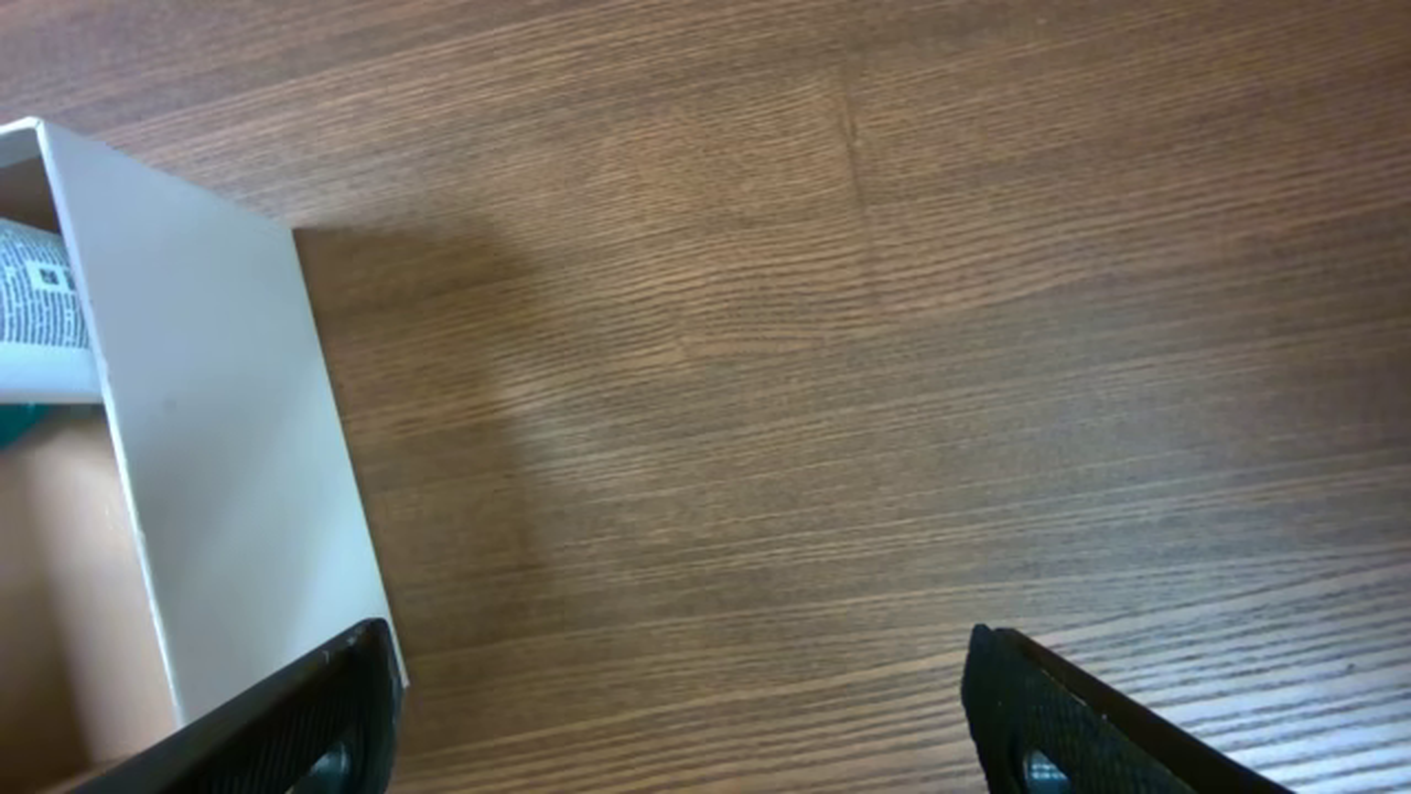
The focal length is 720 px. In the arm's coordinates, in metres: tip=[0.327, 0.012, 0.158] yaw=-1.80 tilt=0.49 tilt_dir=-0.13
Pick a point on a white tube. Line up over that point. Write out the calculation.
White tube: pixel (47, 353)
Going straight down, the gripper lands at: (724, 519)
Error right in the image ≈ -0.185 m
Error up in the image ≈ 0.051 m
Image right, in the arm's axes = (cos(yaw), sin(yaw)) = (cos(-1.80), sin(-1.80)) = (-0.227, -0.974)
Image up, in the arm's axes = (-sin(yaw), cos(yaw)) = (0.974, -0.227)
Move = error right * image right + error up * image up = -0.185 * (-0.227, -0.974) + 0.051 * (0.974, -0.227) = (0.092, 0.169) m
Target = tip + move = (0.327, 0.012) + (0.092, 0.169) = (0.419, 0.181) m
Distance to move = sqrt(0.092^2 + 0.169^2) = 0.192 m
Already lined up (within 0.02 m)? 0.192 >= 0.02, so no
